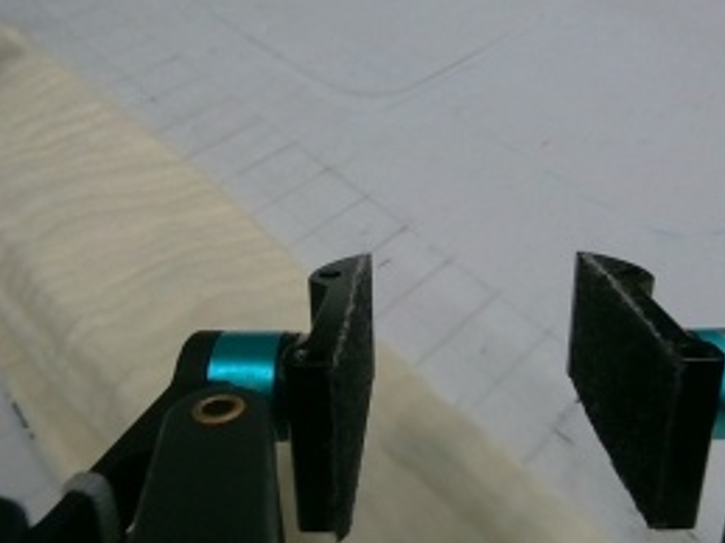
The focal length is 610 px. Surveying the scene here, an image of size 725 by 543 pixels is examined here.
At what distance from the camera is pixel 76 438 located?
0.507ft

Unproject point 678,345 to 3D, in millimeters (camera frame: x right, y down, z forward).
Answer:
(39, 9, 71)

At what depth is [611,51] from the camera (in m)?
0.276

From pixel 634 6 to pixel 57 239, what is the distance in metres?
0.286

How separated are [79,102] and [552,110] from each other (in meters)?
0.184

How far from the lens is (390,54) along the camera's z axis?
271mm

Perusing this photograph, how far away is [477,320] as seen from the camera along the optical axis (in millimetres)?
180

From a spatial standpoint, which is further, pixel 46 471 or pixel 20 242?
pixel 20 242

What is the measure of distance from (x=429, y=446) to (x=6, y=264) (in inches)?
5.22

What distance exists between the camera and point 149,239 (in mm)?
193

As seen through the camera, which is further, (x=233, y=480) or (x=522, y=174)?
(x=522, y=174)

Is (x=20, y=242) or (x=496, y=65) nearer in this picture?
(x=20, y=242)

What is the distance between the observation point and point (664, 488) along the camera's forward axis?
0.071m

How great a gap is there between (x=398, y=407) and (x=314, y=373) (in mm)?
96

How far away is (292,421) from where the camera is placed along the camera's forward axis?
72 millimetres

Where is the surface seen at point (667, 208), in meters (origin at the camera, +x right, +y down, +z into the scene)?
(0.110, -0.023, 0.211)

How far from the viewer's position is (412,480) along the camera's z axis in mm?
149
